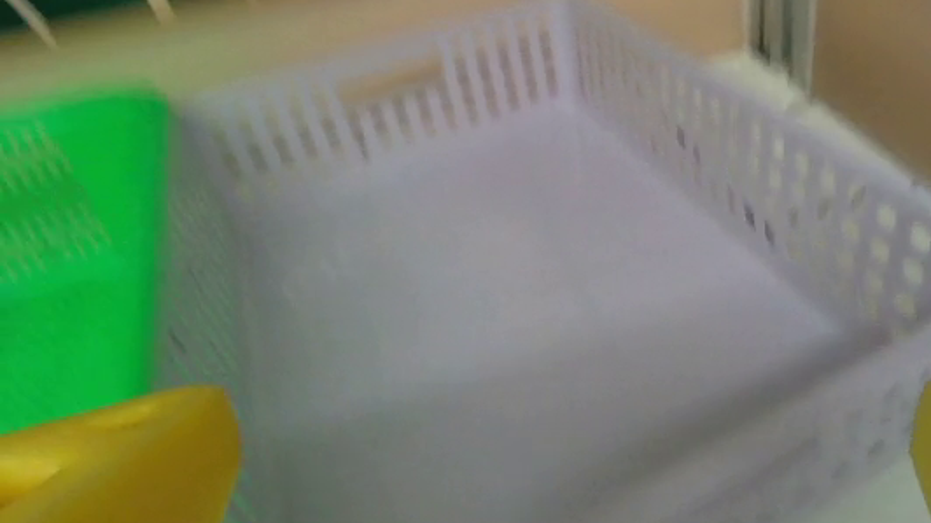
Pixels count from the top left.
> How far is the fingertip position from the green basket at (72, 245)?
About 41.5 cm.
> The lilac basket at (525, 263) - right of the hand or not? Reply YES or NO.
NO.
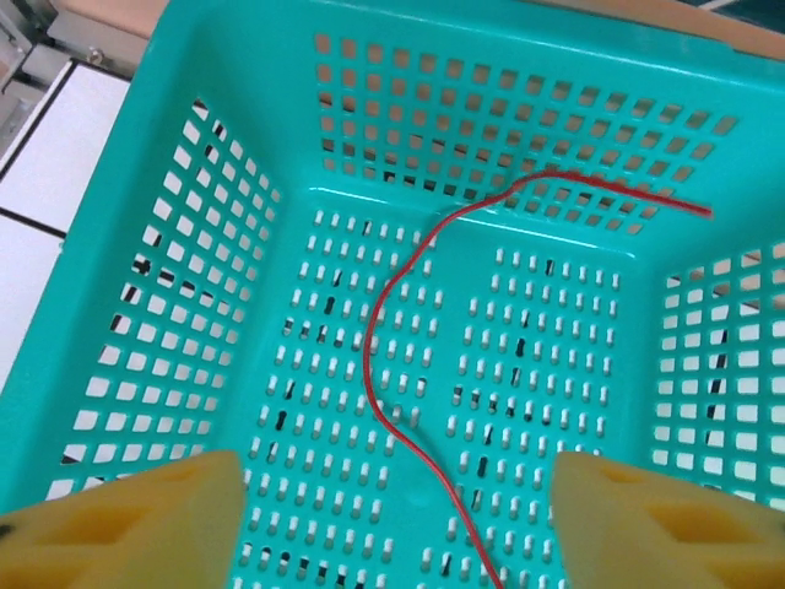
> How far is the fingertip position from the teal basket at (184, 246)?
About 13.2 cm.
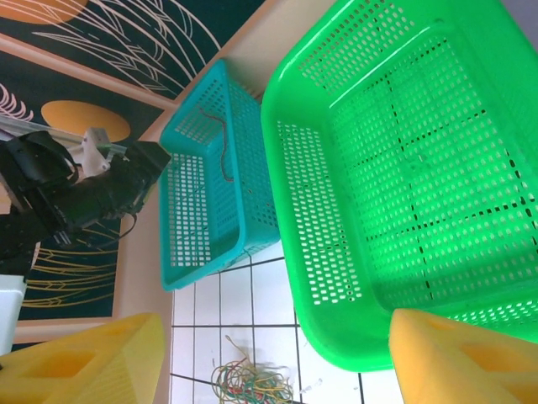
> How far is the fingertip position from the green basket at (311, 211)?
About 31.8 cm.
